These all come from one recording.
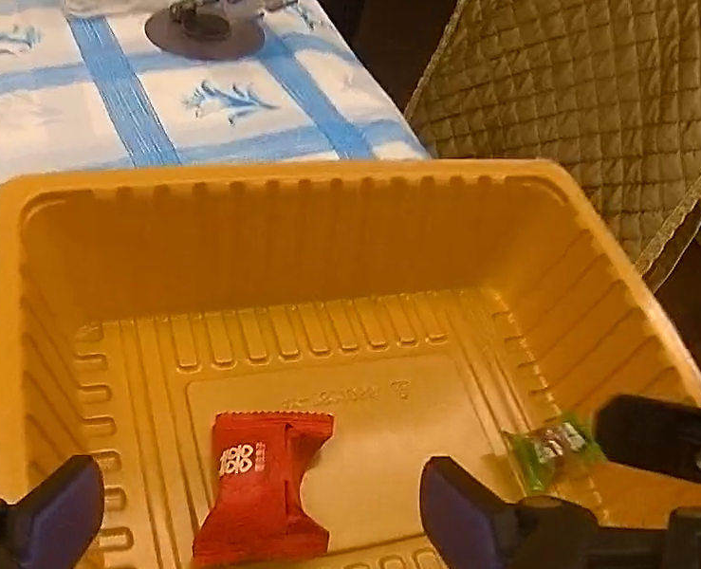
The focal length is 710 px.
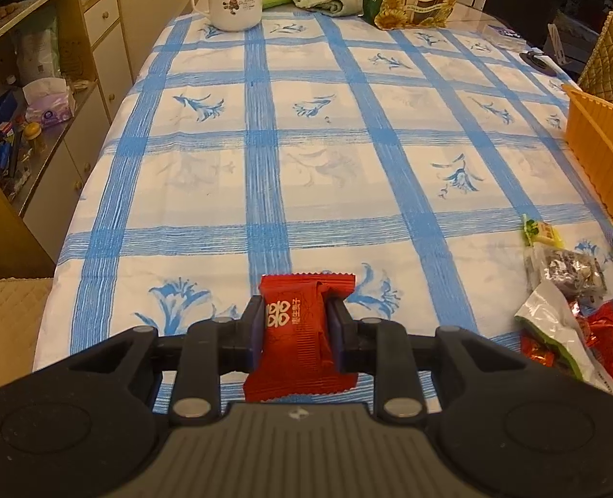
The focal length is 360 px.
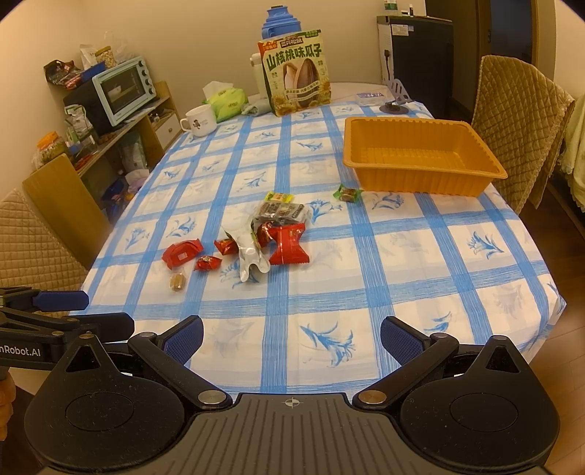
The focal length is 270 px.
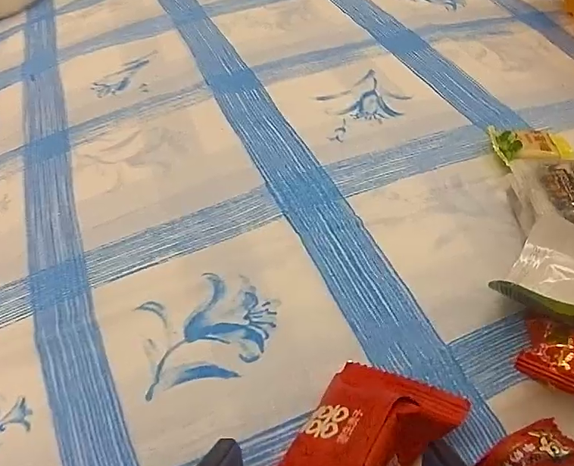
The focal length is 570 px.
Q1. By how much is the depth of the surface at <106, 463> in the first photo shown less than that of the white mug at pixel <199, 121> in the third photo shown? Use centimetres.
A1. 46.2

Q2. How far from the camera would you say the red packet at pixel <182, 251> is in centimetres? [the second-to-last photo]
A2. 39.6

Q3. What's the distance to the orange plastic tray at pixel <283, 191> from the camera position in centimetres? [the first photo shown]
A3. 30.0

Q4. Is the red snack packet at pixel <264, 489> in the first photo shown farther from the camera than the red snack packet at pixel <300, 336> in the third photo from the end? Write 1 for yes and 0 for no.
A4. 1

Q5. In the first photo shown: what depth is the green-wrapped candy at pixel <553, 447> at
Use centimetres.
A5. 30.0

